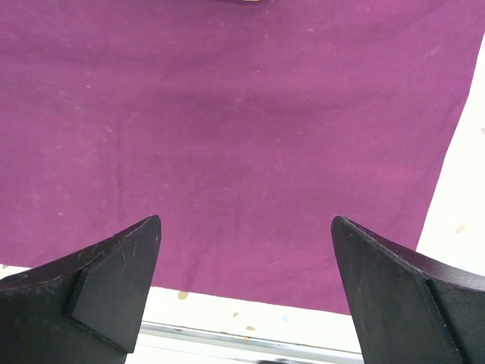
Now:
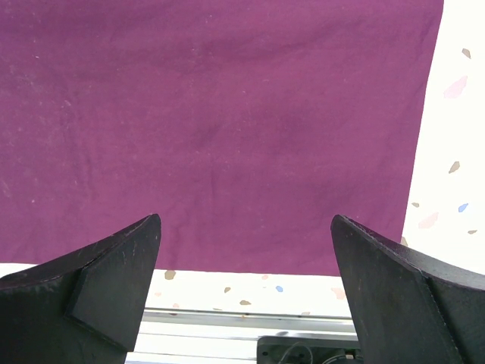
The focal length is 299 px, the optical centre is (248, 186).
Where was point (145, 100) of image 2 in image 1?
[183, 136]
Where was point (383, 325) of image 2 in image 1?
on the gripper
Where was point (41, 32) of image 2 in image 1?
[94, 63]
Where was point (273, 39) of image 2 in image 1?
[313, 98]
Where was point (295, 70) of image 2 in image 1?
[328, 127]
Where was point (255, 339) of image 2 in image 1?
[254, 362]
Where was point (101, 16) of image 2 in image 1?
[153, 56]
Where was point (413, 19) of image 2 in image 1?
[441, 97]
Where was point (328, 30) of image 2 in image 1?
[364, 97]
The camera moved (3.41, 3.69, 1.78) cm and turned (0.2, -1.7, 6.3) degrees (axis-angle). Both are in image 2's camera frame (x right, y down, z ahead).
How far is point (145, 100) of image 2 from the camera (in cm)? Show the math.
Same point in image 1: (183, 136)
Lens distortion: small
With the camera's turn undone = (183, 136) rotated by (-0.2, 1.7, -6.3) degrees = (187, 144)
Shift in y = 144 - 100 = 44 px
Pixels from centre = 144 - 186 = -42 px
Depth = (focal length · move down - pixels from centre · move ahead) / shift = (299 · 3.69 - (-42) · 1.78) / 44 = (1103.31 - (-74.76)) / 44 = 1178.07 / 44 = 26.8 cm
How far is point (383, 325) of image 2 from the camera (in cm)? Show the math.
Same point in image 1: it moves with the camera, so can't triangulate
Depth ≈ 9.4 cm
